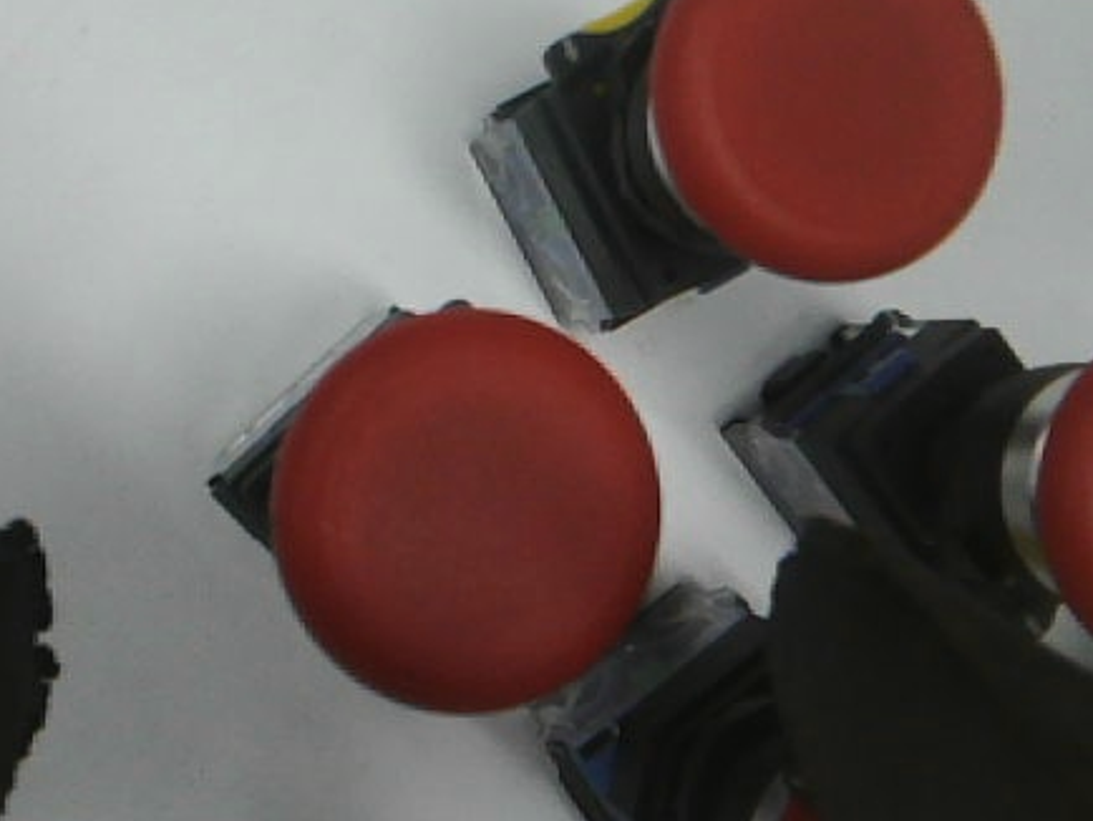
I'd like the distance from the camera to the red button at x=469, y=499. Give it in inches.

Approximately 4.6 inches.

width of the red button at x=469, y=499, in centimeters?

I'd estimate 3.8 centimeters.

